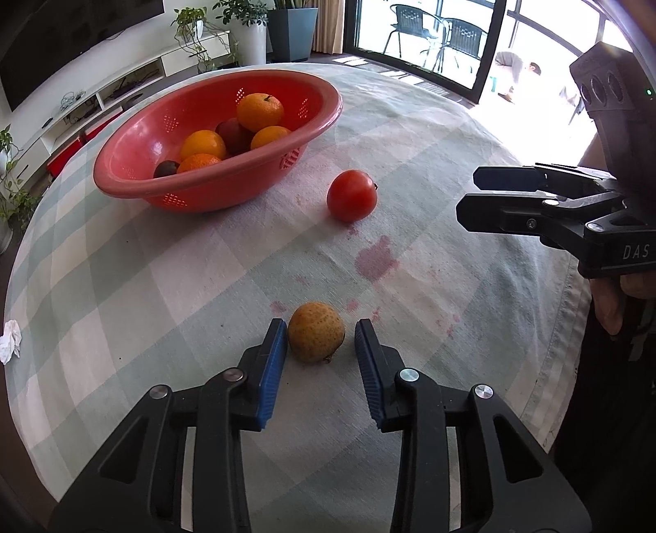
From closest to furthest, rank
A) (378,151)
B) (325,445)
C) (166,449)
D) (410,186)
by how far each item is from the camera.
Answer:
(166,449), (325,445), (410,186), (378,151)

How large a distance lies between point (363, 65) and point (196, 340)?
239.3 cm

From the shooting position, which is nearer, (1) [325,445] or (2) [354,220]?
(1) [325,445]

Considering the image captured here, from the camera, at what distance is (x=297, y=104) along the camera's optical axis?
195mm

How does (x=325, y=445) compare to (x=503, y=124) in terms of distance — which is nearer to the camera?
(x=325, y=445)

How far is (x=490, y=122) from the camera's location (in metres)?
1.286

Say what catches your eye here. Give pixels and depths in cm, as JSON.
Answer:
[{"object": "small brown-yellow fruit", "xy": [316, 336], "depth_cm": 10.4}, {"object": "checked tablecloth", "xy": [431, 135], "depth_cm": 23.0}, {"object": "dark pink stain", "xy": [376, 258], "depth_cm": 15.1}, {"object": "red bowl", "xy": [197, 193], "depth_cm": 12.6}, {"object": "tomato", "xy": [351, 196], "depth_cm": 14.6}]

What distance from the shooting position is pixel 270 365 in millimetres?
84

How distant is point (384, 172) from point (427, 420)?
7.17 inches

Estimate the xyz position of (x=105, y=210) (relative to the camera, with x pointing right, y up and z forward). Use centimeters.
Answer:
(-20.2, 5.0, 17.2)

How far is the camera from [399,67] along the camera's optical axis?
1.704m

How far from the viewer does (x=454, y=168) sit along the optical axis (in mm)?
203

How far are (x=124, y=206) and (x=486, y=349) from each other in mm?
297

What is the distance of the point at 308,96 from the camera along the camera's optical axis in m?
0.180

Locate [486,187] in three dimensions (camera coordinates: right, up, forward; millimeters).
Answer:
(129, 58, 159)

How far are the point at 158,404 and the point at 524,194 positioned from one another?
16.2 centimetres

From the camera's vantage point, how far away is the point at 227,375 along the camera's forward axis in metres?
0.074

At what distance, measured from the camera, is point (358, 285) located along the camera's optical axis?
142mm
